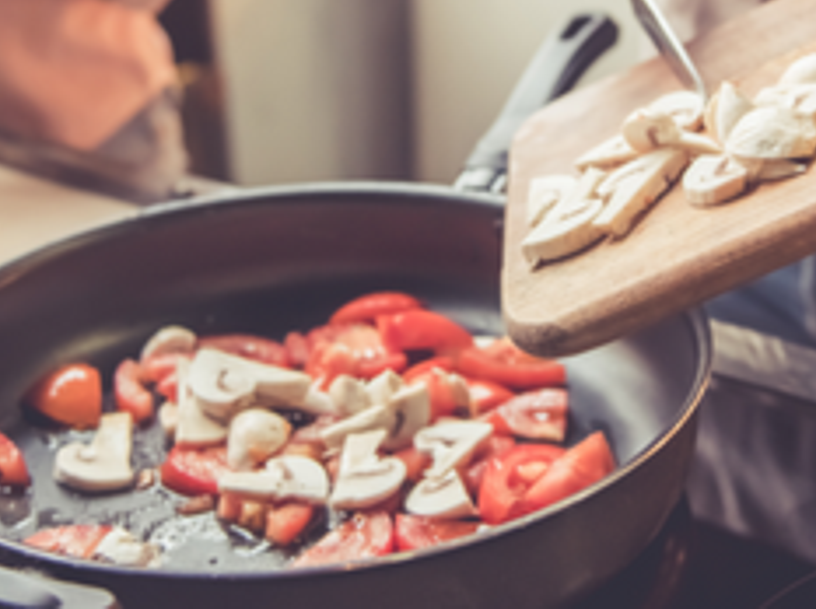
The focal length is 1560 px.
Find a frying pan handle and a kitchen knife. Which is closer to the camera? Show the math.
Frying pan handle: pixel (537, 96), depth ≈ 67.8 cm
Kitchen knife: pixel (660, 26), depth ≈ 59.8 cm
Depths: 59.8 < 67.8
Closer to the camera: kitchen knife
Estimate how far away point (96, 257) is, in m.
0.663
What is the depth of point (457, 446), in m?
0.564
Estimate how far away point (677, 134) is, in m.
0.543
